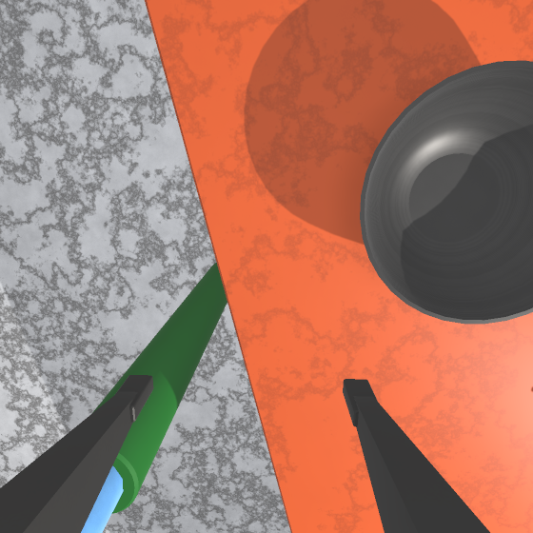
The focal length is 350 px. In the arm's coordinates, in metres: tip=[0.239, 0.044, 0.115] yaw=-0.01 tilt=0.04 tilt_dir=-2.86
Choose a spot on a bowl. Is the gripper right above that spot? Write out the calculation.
Bowl: pixel (457, 198)
Spot straight below the gripper: (268, 273)
Offset right in the image ≈ 0.149 m
Offset up in the image ≈ 0.067 m
Image right, in the arm's axes = (cos(yaw), sin(yaw)) = (cos(-0.01), sin(-0.01)) = (1.000, -0.010)
Image up, in the arm's axes = (-sin(yaw), cos(yaw)) = (0.010, 1.000)
Move = offset right × image right + offset up × image up = 0.149 × (1.000, -0.010) + 0.067 × (0.010, 1.000) = (0.150, 0.066) m
Target = tip + move = (0.239, 0.044) + (0.150, 0.066) = (0.389, 0.110) m
Distance to move = √(0.150² + 0.066²) = 0.164 m
Lined up (within 0.02 m)? 0.164 ≥ 0.02, so no
